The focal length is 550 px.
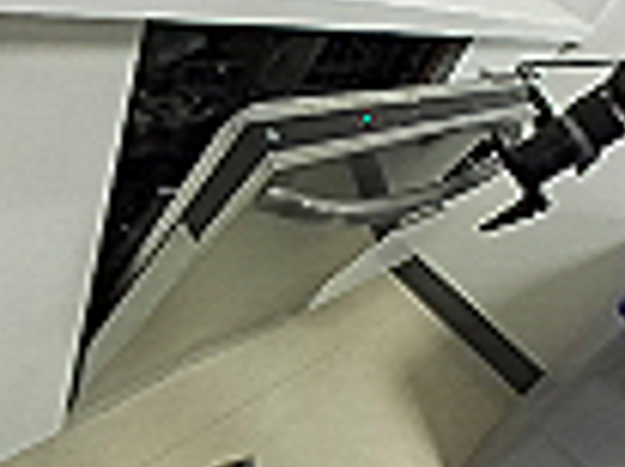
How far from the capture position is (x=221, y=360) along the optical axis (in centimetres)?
127.3

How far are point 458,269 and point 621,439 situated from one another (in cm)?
78.4

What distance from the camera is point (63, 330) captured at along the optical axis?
0.738m

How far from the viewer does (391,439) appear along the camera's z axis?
1289 millimetres

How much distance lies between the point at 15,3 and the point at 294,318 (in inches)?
45.91

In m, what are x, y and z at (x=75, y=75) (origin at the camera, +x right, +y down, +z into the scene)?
(-0.200, -0.133, 0.475)

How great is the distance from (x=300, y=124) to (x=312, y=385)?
3.079ft

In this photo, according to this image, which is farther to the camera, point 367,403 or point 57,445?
point 367,403

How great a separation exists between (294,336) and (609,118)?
37.76 inches

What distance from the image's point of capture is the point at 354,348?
4.809 feet

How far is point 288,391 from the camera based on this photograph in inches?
50.46

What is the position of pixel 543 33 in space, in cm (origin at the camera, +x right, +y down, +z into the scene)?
(44.1, -38.3, 105.1)

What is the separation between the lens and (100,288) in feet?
2.511

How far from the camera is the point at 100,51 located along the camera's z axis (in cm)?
47.1

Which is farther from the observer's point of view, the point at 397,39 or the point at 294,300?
the point at 294,300

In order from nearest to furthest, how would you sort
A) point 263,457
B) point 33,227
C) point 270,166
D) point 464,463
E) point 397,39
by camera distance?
point 270,166 < point 33,227 < point 397,39 < point 263,457 < point 464,463

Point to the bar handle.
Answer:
[379, 203]

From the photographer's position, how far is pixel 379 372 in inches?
56.48
